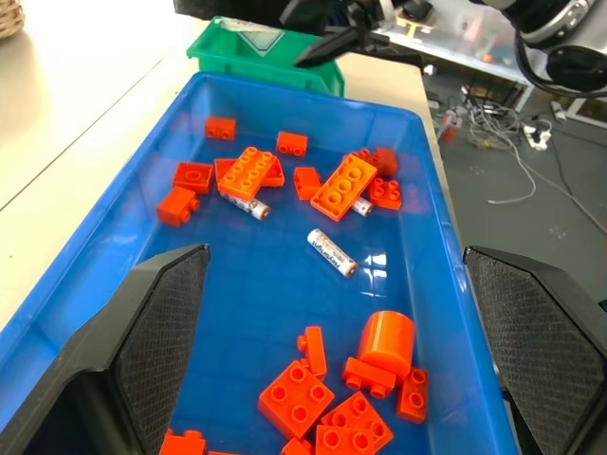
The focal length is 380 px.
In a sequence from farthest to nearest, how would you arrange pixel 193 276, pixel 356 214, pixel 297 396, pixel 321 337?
pixel 356 214 → pixel 321 337 → pixel 297 396 → pixel 193 276

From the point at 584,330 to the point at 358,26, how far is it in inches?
14.91

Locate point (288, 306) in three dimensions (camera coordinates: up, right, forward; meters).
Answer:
(-0.054, -0.011, 0.258)

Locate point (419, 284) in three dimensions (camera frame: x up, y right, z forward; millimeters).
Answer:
(-40, 83, 269)

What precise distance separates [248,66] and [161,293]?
0.359 meters

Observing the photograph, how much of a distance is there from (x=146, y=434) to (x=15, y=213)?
0.990ft

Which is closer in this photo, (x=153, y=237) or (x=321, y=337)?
(x=321, y=337)

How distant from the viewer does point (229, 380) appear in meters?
0.218

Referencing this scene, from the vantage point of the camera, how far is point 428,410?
219 mm

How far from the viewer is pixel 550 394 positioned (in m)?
0.067

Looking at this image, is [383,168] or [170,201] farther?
[383,168]

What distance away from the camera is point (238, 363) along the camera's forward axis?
8.86 inches

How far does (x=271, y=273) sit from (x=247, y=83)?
205 mm

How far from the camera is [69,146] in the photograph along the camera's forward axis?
35.7cm

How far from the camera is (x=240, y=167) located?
1.043ft

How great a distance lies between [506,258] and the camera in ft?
0.275

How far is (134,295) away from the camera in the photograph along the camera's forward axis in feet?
0.223

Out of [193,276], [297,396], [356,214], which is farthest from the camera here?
[356,214]

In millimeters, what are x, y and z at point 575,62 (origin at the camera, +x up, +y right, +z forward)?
(155, 249, 340)

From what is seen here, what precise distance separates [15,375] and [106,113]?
1.067 ft

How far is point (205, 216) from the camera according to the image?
302 mm

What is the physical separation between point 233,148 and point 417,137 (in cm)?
17.9

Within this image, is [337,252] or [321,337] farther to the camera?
[337,252]
